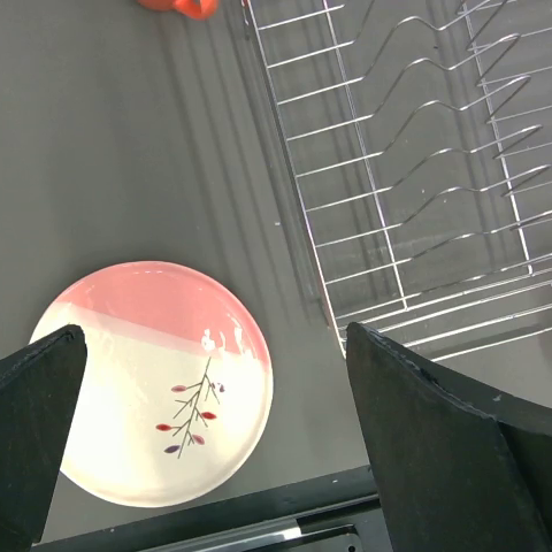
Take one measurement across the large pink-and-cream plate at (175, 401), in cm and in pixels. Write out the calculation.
Real size ≈ 20.8 cm
Opposite edges: (132, 263), (184, 501)
Size in pixels = √((184 - 132)² + (501 - 263)²) = 244 px
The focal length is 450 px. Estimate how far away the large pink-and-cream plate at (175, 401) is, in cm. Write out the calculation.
Distance = focal length × real size / size in pixels = 450 × 20.8 / 244 = 38.4 cm
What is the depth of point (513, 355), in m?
0.390
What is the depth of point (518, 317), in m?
0.388
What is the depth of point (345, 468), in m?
0.393
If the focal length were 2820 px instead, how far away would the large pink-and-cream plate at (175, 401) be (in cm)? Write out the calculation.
Distance = focal length × real size / size in pixels = 2820 × 20.8 / 244 = 240.4 cm
